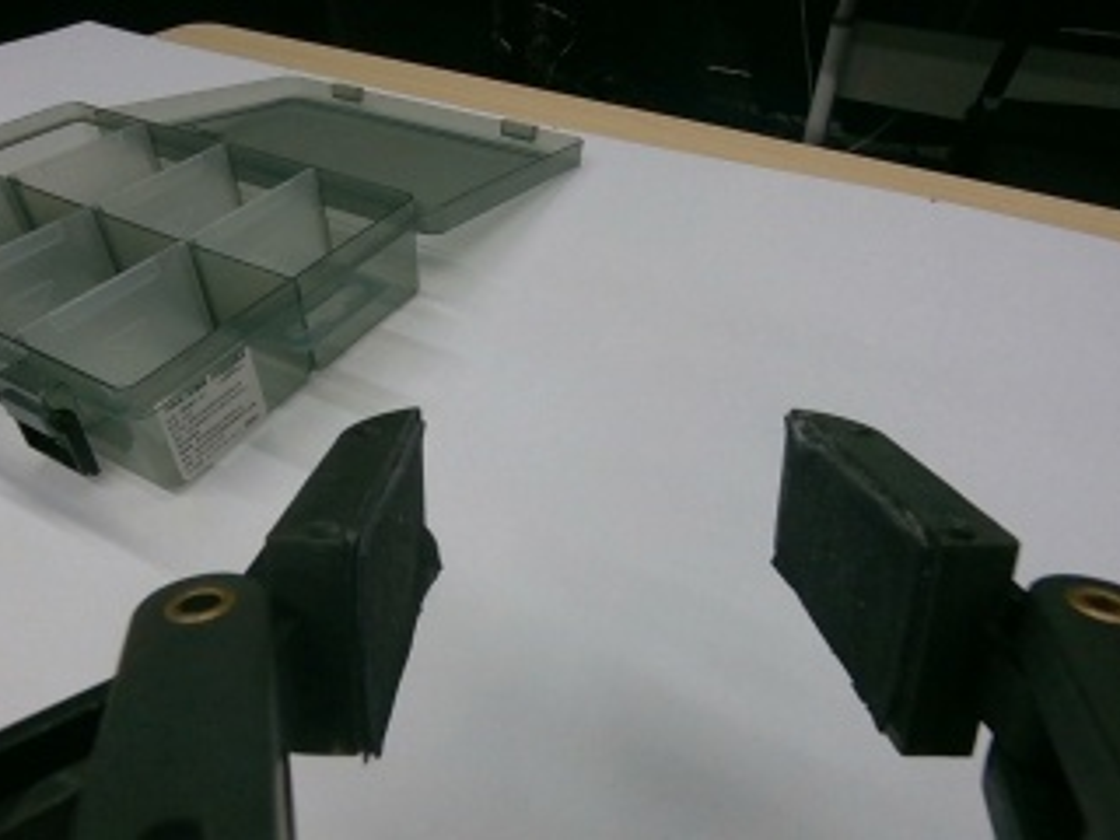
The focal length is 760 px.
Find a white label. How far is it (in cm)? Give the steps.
Position in the image: (211, 414)
Edge pixels: (170, 445), (257, 386)
Span in pixels = √((257 − 170)² + (445 − 386)²) = 105 px
Actual span ≈ 3.2 cm
Depth = focal length × actual span ÷ span in pixels = 760 × 3.2 ÷ 105 = 23.2 cm
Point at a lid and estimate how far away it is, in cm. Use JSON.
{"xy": [463, 159], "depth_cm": 39.0}
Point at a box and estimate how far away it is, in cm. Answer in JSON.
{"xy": [180, 253], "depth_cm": 25.1}
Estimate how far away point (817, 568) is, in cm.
9.2
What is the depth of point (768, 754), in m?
0.171
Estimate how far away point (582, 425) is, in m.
0.249
